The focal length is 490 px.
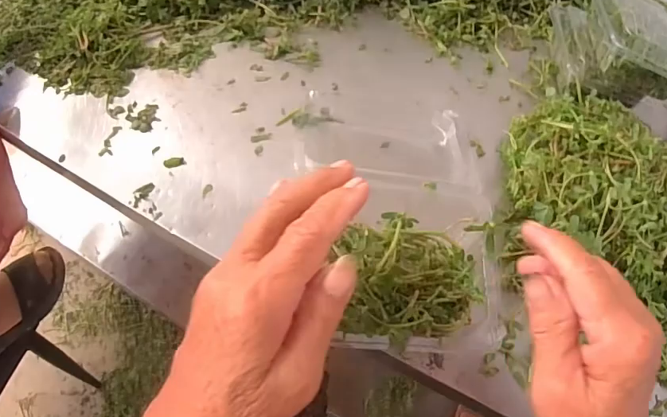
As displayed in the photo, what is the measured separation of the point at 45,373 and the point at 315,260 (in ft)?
3.516

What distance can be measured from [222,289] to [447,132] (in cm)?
26.1

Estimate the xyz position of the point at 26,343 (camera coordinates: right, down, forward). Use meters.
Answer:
(-0.465, 0.177, 0.607)

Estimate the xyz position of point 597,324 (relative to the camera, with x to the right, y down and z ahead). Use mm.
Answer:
(116, 48, 189)

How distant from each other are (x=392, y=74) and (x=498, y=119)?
0.107 metres

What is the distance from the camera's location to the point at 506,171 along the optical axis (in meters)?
0.399

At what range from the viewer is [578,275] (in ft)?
0.662

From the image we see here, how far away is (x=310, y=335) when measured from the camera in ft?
0.652

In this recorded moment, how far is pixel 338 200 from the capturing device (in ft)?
0.716

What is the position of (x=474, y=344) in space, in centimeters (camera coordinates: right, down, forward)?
(9.4, 9.0, 30.8)

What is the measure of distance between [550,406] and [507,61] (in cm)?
39.2

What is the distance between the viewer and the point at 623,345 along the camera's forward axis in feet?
0.590

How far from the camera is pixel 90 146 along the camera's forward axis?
1.183 ft

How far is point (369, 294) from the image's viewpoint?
28.3 cm

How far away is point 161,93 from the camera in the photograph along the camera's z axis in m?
0.391

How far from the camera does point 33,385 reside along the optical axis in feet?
3.087
